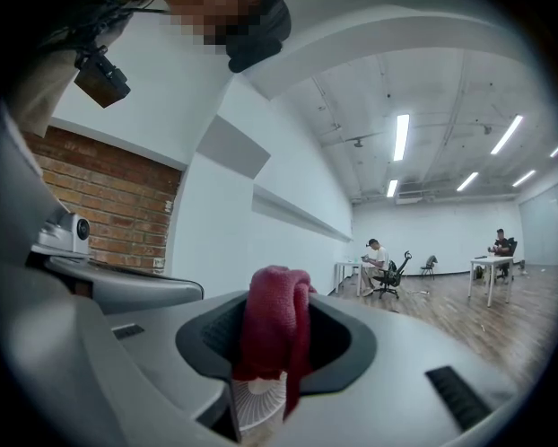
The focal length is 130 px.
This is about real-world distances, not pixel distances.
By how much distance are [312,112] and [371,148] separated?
171.4 centimetres

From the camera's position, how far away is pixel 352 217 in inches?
180.32

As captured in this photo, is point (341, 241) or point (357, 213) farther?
point (357, 213)

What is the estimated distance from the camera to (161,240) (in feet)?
1.87

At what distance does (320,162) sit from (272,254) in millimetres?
1805

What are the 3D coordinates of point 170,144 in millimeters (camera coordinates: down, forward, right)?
(-382, 497, -530)

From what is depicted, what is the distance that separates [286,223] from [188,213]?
1067mm

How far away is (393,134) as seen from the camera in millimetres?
1936

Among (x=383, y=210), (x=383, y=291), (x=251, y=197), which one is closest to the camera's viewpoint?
(x=251, y=197)

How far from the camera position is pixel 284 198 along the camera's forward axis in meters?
1.21

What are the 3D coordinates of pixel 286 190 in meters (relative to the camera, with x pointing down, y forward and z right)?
(-0.306, 1.240, 0.071)

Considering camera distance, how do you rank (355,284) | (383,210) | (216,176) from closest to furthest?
(216,176), (355,284), (383,210)

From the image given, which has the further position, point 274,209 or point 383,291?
point 383,291

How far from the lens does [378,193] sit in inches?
162.20

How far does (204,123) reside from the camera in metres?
0.58

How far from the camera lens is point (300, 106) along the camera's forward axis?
1.63 meters

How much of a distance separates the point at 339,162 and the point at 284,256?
275.1cm

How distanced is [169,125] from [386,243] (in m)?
5.46

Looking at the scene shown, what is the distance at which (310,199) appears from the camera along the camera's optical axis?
1.68m

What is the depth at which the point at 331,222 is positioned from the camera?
2.35m

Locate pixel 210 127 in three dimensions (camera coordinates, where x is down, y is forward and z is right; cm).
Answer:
(-45.3, 51.6, -32.2)

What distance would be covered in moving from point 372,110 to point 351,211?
340.1 centimetres

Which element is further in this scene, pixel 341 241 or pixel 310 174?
pixel 341 241
